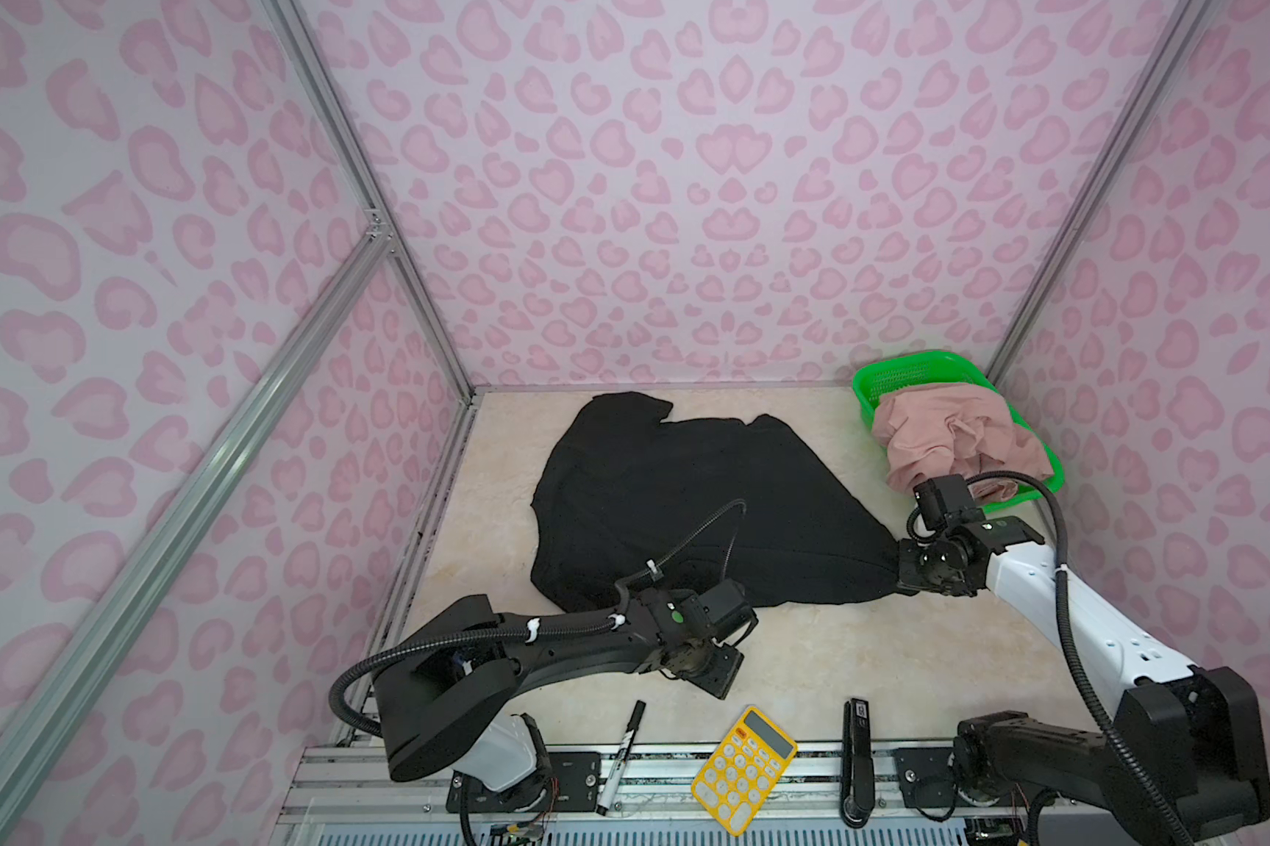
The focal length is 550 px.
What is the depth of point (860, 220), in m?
0.98
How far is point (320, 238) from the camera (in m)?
0.82
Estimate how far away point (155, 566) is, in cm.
53.2
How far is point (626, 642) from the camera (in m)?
0.55
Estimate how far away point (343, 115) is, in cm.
81.6
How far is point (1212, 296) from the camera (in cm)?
74.4
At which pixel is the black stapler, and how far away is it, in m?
(858, 787), 0.694 m
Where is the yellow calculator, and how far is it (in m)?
(736, 782), 0.735 m
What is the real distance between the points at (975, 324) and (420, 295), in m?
1.11
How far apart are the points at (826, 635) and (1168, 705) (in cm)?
50.8
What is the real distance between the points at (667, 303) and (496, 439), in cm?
45.6
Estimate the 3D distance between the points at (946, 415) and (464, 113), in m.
0.90
